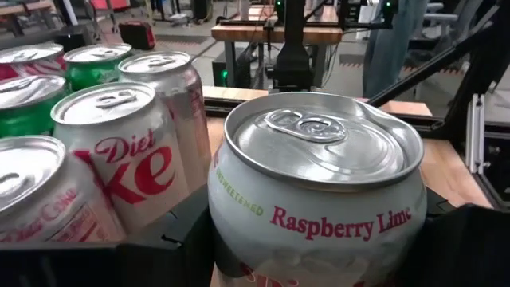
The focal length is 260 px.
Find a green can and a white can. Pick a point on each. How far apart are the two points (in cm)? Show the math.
Green can: at (92, 60), depth: about 20.6 cm
White can: at (114, 127), depth: about 13.1 cm
Offset across the image: about 8.3 cm
Depth offset = 20.6 - 13.1 = 7.5 cm
Distance = sqrt(offset across the image^2 + depth offset^2) = sqrt(8.3^2 + 7.5^2) = 11.2 cm
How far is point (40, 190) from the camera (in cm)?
9.0
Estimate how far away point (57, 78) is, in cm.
17.1
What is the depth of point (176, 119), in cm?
20.5
